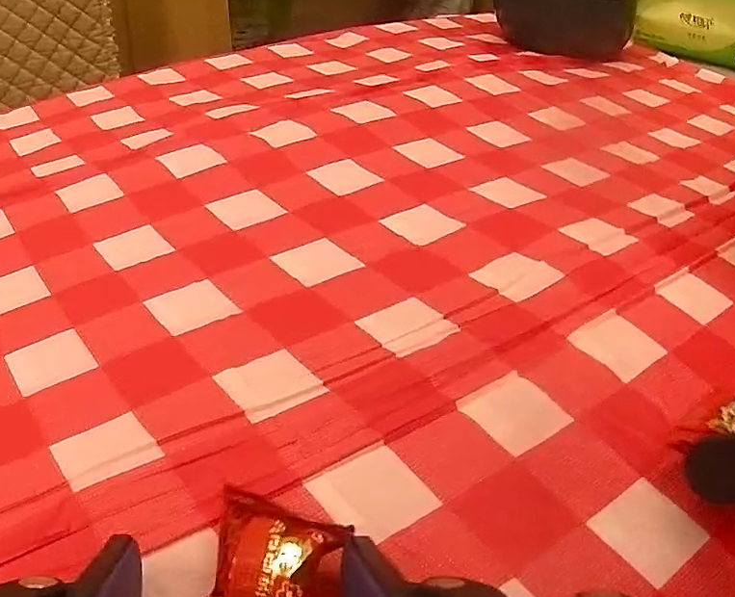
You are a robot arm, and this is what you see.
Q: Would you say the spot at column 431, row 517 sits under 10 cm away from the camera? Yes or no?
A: No
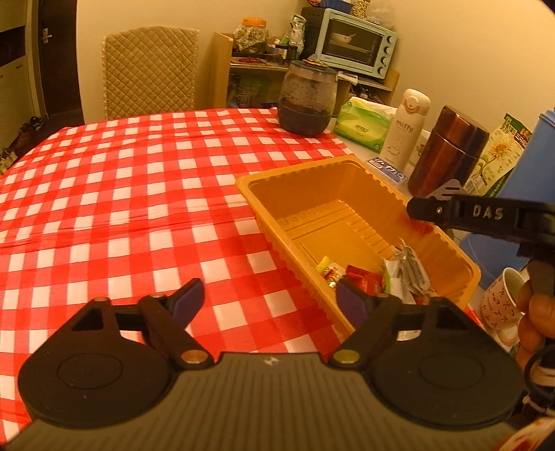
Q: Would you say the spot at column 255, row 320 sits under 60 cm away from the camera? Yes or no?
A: Yes
